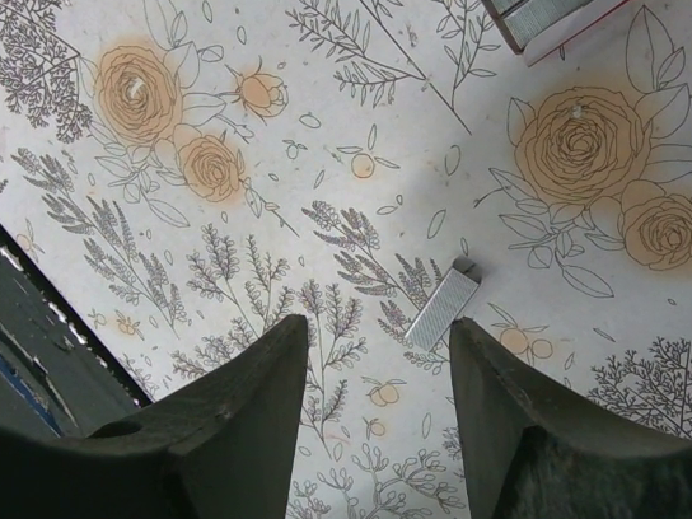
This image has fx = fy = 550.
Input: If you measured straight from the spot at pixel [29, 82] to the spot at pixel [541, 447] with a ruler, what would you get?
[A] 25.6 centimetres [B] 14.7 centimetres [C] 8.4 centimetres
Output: A
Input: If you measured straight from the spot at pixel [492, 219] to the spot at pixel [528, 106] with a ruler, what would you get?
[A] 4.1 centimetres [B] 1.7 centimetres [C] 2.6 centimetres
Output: A
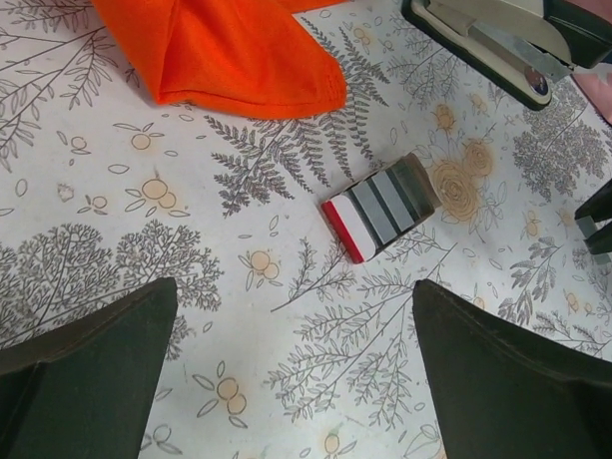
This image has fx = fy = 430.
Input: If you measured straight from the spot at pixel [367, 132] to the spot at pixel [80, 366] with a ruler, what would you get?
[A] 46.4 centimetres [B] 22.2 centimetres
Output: B
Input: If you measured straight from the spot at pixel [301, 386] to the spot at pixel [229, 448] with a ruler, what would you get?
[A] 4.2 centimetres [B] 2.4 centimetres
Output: A
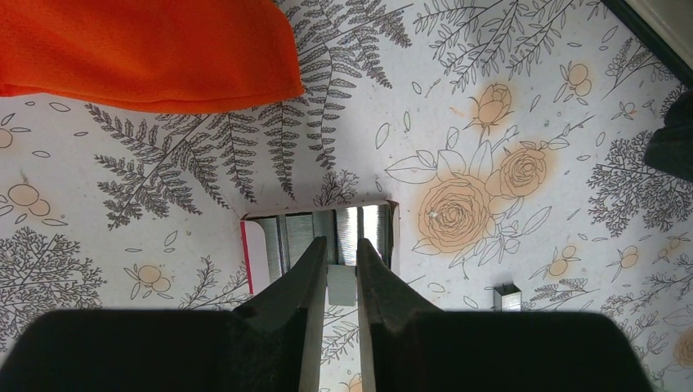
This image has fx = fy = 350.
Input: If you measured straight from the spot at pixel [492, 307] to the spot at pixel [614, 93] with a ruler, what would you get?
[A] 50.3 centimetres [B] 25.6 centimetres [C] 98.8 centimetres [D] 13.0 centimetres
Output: D
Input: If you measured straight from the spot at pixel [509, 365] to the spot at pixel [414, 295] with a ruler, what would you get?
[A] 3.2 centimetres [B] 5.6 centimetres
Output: B
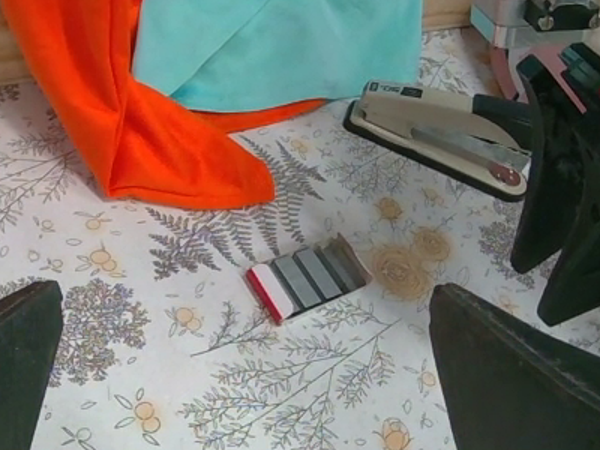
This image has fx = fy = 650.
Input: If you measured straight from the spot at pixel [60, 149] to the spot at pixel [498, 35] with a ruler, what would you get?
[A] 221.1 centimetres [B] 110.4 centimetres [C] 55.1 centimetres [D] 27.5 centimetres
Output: D
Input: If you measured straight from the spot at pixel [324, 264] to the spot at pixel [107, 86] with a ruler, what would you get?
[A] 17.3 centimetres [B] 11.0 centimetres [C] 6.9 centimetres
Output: A
